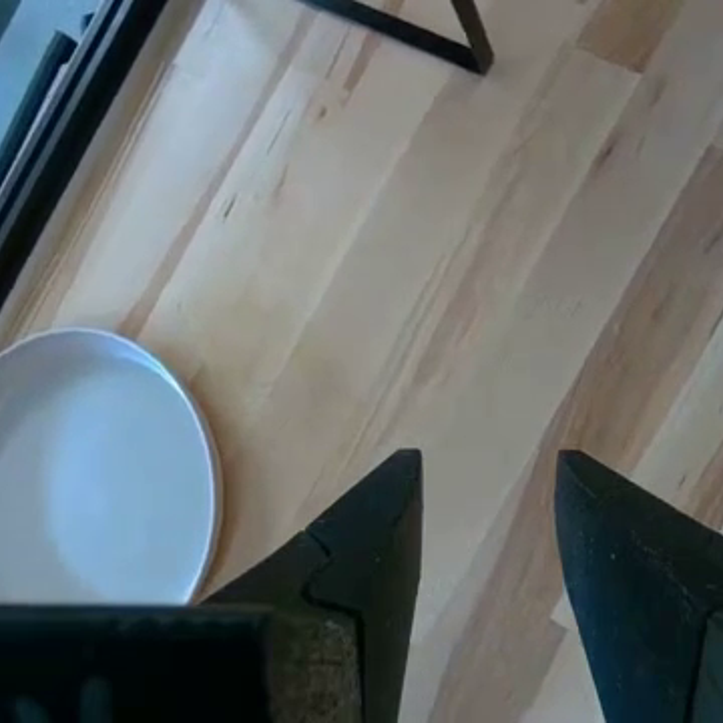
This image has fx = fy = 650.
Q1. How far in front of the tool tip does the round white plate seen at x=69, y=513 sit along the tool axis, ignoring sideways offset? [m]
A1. 0.217

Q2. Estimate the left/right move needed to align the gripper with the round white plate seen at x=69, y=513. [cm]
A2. left by 21.8

